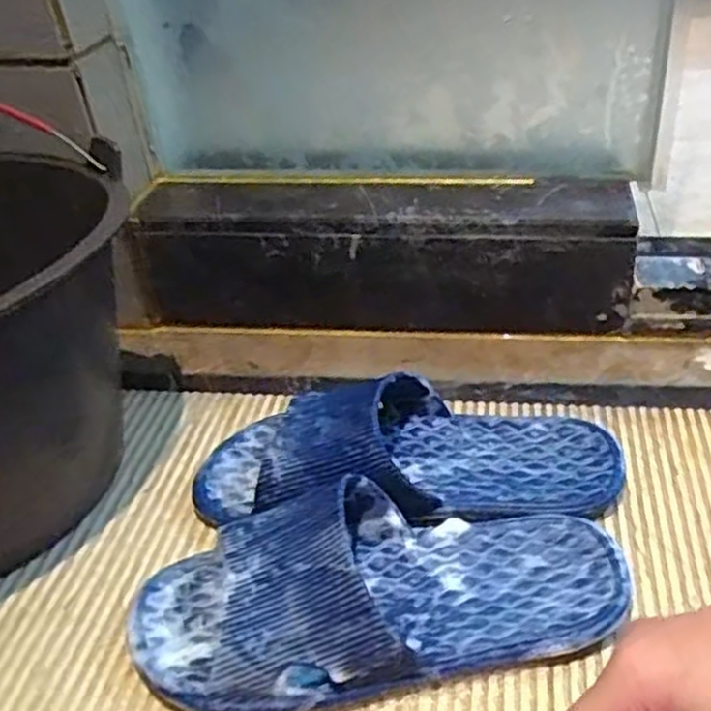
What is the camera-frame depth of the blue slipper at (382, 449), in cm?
50.6
